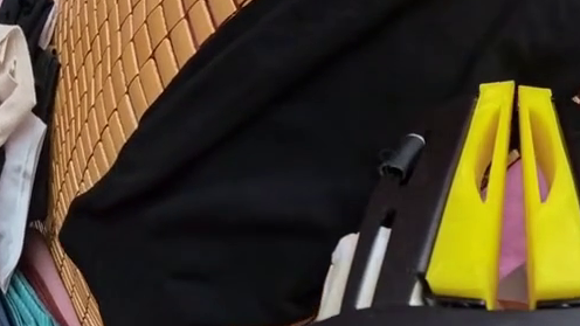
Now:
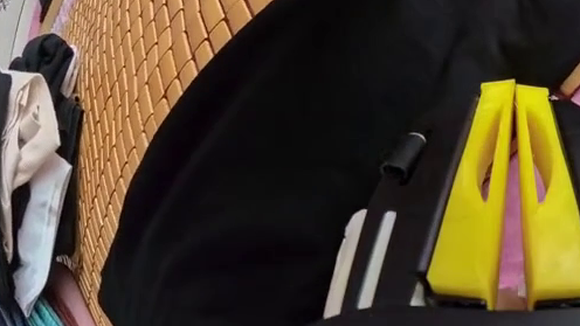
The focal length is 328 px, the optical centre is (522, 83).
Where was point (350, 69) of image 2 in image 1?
[372, 50]
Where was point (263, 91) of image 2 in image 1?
[273, 65]
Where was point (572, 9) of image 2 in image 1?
out of view
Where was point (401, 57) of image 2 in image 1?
[428, 43]
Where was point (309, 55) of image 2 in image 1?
[326, 30]
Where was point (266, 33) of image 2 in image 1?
[276, 1]
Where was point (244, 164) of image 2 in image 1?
[250, 141]
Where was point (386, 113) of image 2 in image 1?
[410, 99]
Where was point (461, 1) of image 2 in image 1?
out of view
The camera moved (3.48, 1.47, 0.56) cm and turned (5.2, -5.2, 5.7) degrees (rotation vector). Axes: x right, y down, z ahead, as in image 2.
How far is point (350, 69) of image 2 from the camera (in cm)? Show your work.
Same point in image 1: (372, 50)
Lens distortion: too large to triangulate
Depth ≈ 19.4 cm
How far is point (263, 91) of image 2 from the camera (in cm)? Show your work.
Same point in image 1: (273, 65)
Lens distortion: too large to triangulate
Depth ≈ 18.7 cm
